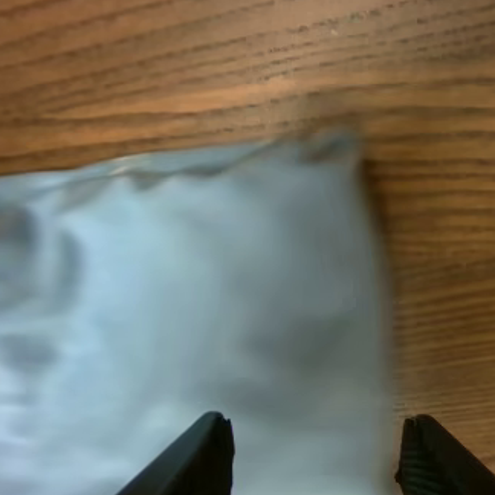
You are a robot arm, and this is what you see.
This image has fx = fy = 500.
Prompt: What's the horizontal offset of the corner fabric at x=116, y=297 from the tool tip in this view?
A. right 8.0 cm B. left 8.0 cm
Response: B

Prompt: How far must you still advance to be level with the corner fabric at x=116, y=297?
A. 10.2 cm B. 6.4 cm
Response: A

